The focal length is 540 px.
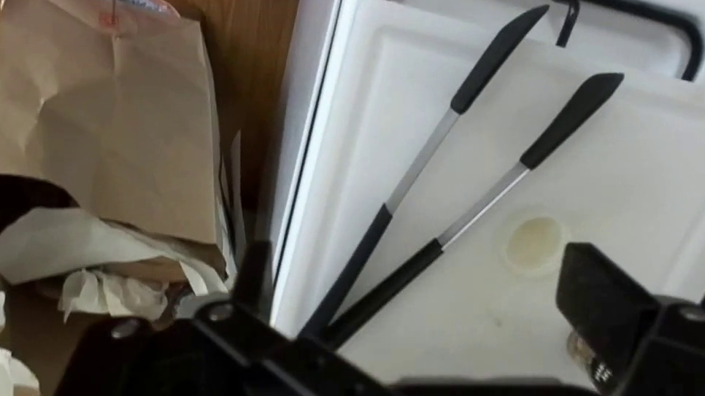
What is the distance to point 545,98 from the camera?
0.346m

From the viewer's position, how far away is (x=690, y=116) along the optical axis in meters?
0.360

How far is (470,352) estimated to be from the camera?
42.0 cm

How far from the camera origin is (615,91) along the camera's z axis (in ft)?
1.140

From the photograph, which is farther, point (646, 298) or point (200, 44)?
point (200, 44)

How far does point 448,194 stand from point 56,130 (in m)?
0.315

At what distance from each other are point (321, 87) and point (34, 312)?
15.55 inches

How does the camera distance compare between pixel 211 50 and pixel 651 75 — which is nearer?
pixel 651 75

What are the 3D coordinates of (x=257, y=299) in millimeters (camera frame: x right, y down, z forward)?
(-22, 24, 124)

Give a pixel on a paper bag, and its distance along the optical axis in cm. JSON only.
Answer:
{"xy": [98, 115], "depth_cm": 47.1}

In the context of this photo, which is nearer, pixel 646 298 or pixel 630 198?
pixel 646 298

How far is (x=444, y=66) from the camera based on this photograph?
0.334 m

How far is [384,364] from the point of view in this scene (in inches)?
16.43

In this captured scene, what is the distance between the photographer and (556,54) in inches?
13.22

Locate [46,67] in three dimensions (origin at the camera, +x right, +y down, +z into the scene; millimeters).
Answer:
(-281, -120, 474)

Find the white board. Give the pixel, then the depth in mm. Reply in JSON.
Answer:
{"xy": [652, 173], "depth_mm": 373}

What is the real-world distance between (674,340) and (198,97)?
22.37 inches

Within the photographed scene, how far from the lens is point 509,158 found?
36.0 cm

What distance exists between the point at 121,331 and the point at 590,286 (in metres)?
0.118
